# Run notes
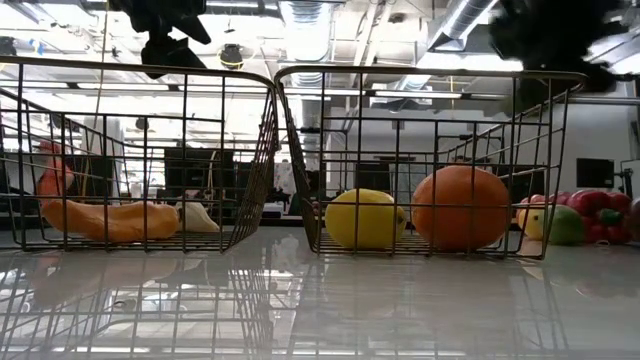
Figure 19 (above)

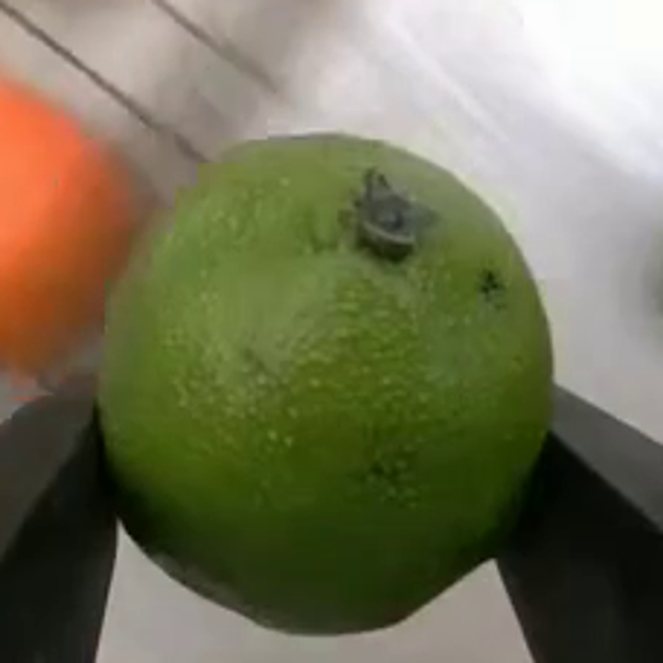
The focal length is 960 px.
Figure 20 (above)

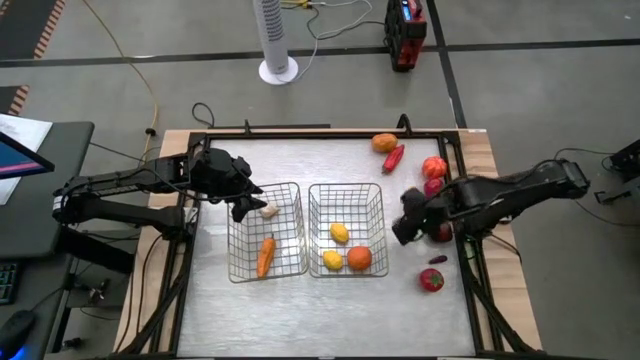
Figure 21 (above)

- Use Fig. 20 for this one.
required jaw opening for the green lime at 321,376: 1.7 inches.
